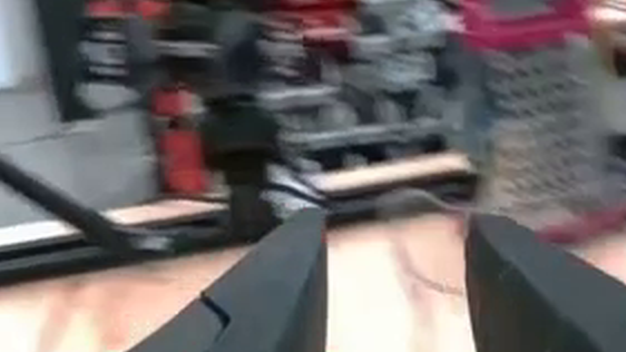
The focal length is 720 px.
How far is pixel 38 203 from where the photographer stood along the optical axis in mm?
751

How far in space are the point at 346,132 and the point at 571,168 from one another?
1942 mm

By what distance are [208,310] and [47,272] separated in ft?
2.44

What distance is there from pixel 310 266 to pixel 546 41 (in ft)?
1.94

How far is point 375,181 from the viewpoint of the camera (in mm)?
860

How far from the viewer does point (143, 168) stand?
301.6 cm

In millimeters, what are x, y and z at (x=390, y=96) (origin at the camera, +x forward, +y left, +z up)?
(2483, -269, 276)

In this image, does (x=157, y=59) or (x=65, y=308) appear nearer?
(x=157, y=59)

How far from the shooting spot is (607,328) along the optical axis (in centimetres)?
6.9

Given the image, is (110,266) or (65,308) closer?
(65,308)

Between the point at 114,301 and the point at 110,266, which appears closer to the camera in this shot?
the point at 114,301

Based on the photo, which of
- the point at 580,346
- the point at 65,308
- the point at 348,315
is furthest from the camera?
the point at 65,308

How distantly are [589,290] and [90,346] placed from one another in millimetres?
597

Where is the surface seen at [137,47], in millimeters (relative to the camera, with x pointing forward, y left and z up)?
(552, 135, 99)

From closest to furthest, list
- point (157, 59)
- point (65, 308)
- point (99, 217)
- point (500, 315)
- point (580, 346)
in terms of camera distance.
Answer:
1. point (580, 346)
2. point (500, 315)
3. point (157, 59)
4. point (65, 308)
5. point (99, 217)

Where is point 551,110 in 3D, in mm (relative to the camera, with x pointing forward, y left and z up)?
(644, -214, 60)

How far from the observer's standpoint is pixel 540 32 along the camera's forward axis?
2.018ft

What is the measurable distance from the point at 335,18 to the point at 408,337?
187.4cm

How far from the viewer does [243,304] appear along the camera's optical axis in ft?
0.25

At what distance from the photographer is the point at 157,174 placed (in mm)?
2875

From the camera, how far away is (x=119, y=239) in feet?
2.50

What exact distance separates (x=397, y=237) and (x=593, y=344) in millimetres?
674

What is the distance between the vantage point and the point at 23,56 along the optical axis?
4.92 meters
